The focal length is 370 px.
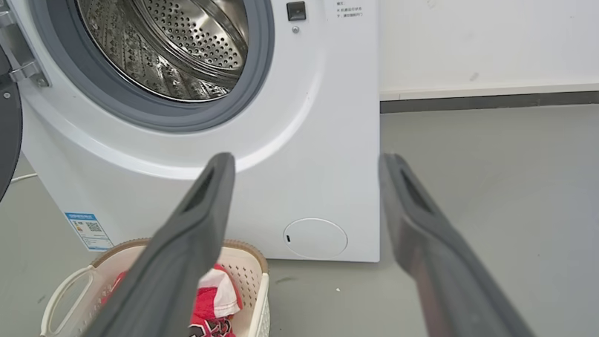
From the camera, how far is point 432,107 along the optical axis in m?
1.109

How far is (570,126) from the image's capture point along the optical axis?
3.195 ft

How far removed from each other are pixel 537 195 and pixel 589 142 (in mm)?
279

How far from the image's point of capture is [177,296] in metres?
0.072

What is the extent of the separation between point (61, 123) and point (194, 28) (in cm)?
38.8

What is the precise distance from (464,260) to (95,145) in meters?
0.650

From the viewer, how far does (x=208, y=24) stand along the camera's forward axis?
83.4 cm

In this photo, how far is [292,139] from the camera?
52.8cm

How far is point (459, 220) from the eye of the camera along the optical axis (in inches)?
30.42

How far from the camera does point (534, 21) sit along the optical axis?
924 millimetres

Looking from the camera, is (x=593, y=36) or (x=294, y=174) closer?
(x=294, y=174)

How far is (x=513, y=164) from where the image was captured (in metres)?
0.890

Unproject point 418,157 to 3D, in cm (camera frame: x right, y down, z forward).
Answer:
(31.0, -3.0, 95.5)

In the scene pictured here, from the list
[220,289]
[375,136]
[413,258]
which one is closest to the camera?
[413,258]

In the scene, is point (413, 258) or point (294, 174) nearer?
point (413, 258)

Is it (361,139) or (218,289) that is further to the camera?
(218,289)

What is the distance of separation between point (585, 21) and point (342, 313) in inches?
38.21

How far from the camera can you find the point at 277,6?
0.432 metres

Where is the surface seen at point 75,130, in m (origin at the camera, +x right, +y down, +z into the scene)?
(-0.372, -0.064, 0.595)

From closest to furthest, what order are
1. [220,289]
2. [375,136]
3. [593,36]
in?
[375,136] → [220,289] → [593,36]

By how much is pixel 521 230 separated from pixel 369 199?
37.2cm

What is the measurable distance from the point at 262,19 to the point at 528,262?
0.633 m

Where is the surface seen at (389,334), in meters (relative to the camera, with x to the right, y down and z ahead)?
(0.145, 0.268, 0.606)
